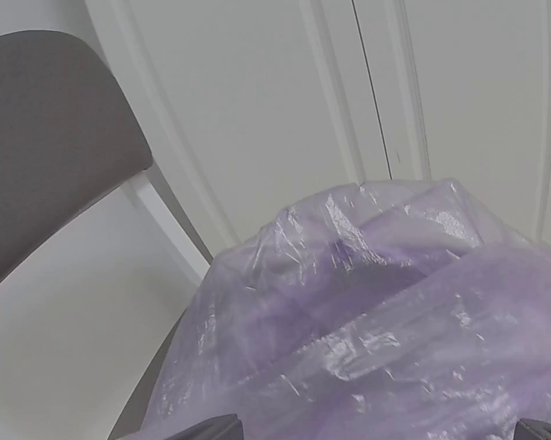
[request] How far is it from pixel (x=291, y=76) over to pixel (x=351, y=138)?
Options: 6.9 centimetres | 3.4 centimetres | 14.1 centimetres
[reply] 14.1 centimetres
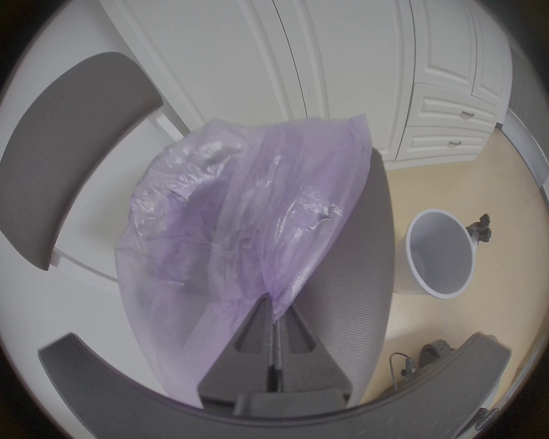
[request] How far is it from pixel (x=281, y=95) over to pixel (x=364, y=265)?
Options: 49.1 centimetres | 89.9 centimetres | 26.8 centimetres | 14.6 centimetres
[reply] 49.1 centimetres
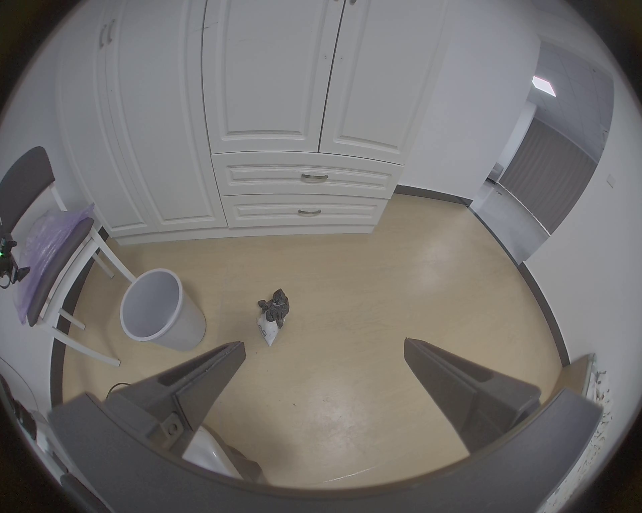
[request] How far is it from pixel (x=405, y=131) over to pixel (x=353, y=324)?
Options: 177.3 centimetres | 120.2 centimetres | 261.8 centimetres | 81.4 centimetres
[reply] 81.4 centimetres
